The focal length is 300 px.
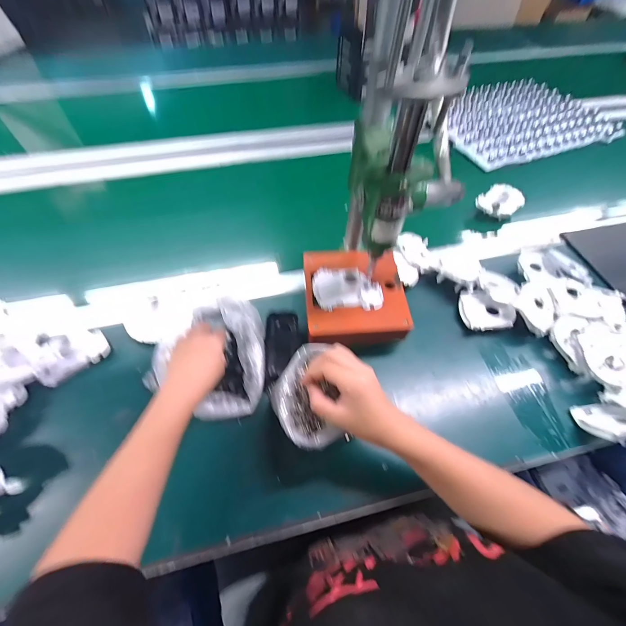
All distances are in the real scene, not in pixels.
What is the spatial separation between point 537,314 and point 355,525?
432mm

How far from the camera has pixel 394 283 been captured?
47.1cm

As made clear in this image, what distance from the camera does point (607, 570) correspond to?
9.54 inches

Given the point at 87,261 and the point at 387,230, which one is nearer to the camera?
the point at 387,230

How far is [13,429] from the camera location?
0.405 meters

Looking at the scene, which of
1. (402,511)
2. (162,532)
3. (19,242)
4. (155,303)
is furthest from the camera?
(19,242)

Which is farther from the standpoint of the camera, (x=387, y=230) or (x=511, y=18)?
(x=511, y=18)

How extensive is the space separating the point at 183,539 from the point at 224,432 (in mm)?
123

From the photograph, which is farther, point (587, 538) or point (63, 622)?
point (587, 538)

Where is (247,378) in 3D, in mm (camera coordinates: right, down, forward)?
(-92, 93, 428)

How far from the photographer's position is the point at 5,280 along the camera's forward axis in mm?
1359

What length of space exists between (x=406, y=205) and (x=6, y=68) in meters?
1.636

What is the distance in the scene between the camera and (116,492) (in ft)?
0.932

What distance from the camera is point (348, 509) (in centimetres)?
37.6

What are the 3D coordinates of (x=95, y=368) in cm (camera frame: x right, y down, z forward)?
(-33.6, 8.5, 46.8)

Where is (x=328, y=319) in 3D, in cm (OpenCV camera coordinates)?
(2.3, 1.0, 44.1)

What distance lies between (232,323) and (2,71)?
4.781ft

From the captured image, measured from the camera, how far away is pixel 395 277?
0.480m

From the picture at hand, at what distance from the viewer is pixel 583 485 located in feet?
2.251

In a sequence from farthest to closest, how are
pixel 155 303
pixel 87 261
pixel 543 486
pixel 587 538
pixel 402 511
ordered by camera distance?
pixel 87 261 → pixel 543 486 → pixel 155 303 → pixel 402 511 → pixel 587 538

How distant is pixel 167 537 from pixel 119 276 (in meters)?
1.723

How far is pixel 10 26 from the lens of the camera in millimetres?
1083

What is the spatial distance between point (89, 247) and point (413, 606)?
193.8 centimetres
